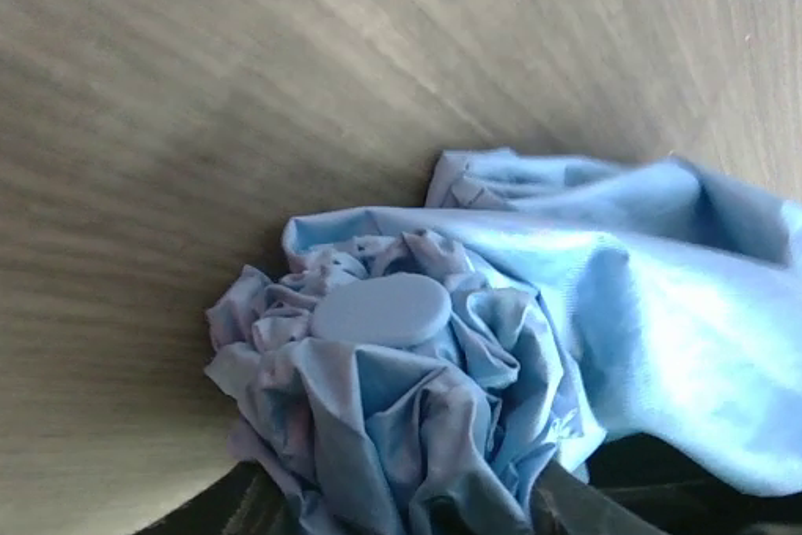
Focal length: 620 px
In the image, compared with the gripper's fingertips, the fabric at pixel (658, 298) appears higher.
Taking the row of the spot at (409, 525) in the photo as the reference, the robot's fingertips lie above it.
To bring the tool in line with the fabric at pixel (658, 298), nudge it right.
